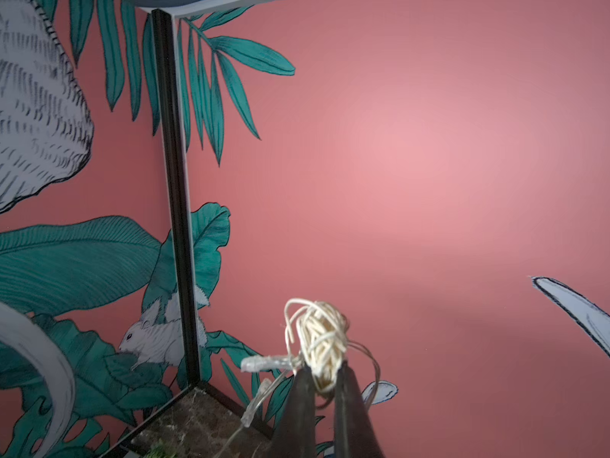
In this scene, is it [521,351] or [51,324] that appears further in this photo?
[51,324]

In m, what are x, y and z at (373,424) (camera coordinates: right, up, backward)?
(0.152, -0.400, -0.545)

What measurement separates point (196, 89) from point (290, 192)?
1.098 ft

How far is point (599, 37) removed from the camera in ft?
0.949

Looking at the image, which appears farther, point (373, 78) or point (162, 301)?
point (162, 301)

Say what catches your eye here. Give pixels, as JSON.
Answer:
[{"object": "clear bulb", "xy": [262, 362]}]

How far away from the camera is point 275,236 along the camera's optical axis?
1.955ft

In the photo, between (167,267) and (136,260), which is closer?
(136,260)

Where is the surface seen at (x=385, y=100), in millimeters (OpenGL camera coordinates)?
(136, 200, -424)

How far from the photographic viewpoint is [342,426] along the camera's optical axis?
68 millimetres

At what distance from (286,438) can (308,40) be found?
554mm

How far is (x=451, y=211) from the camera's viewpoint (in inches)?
15.73

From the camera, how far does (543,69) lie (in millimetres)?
319

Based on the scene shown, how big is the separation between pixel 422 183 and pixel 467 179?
64mm

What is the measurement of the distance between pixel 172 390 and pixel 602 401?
1002 mm

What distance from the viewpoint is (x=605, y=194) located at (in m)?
0.303

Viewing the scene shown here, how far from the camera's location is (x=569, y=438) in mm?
360

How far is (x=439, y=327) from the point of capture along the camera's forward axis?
0.438 metres
